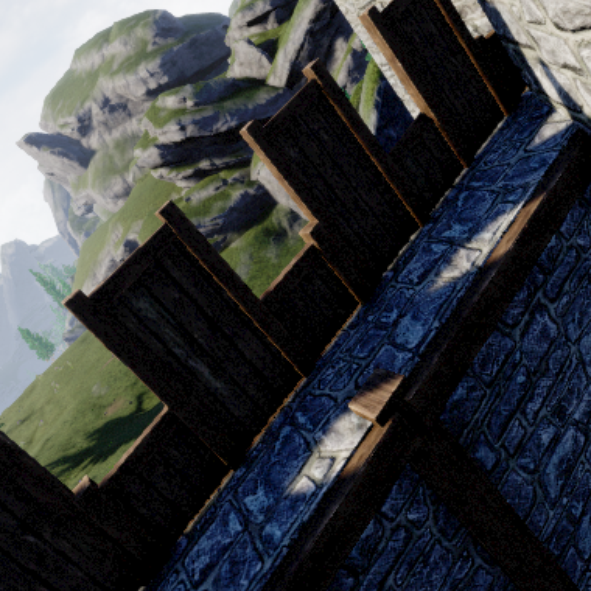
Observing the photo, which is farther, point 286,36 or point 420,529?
point 286,36

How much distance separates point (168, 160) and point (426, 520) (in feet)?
172

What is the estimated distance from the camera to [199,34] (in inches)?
2696

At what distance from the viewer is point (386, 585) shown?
4.19 m

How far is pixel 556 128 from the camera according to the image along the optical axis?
17.3 ft

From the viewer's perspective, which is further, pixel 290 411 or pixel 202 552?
pixel 290 411

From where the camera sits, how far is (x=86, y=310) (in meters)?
3.61

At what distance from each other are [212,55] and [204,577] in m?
76.0

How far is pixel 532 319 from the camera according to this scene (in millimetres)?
4909

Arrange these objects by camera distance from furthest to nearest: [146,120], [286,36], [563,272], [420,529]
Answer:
[146,120], [286,36], [563,272], [420,529]

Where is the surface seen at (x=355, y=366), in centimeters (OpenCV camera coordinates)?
(46, 56, 452)

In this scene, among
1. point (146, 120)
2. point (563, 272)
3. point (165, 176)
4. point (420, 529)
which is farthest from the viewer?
point (165, 176)

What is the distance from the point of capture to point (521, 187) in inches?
193

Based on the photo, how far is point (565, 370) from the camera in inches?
205

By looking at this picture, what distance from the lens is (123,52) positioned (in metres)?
70.7

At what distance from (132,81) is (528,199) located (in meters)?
74.5

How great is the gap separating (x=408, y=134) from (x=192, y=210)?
4751cm

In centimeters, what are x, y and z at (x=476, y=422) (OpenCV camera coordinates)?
(142, 98, 460)

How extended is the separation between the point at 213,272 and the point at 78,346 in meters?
58.8

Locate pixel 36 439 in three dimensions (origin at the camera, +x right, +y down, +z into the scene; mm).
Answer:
(-24377, 13261, 45728)

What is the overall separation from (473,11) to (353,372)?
21.5ft

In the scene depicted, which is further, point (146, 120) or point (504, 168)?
point (146, 120)

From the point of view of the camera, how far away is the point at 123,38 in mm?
70390
